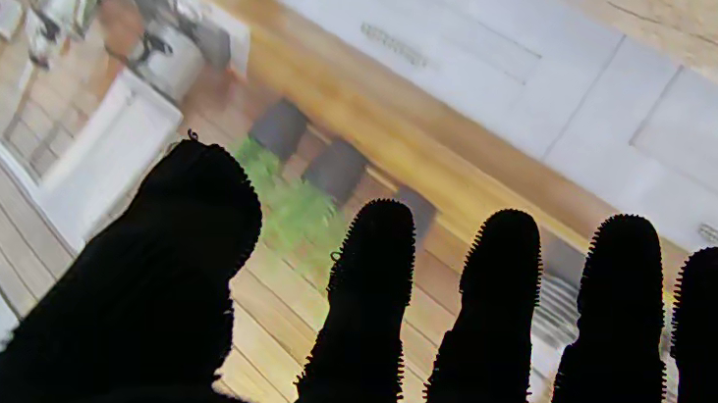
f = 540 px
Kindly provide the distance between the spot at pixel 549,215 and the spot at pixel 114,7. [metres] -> 0.542
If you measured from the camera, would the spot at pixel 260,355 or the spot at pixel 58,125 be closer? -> spot at pixel 260,355
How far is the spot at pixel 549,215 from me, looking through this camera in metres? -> 0.416
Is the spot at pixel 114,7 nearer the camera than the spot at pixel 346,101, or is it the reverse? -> spot at pixel 346,101
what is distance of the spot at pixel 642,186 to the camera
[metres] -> 0.390
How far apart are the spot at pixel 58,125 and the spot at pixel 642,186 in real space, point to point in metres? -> 0.632
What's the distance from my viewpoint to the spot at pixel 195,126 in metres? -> 0.589
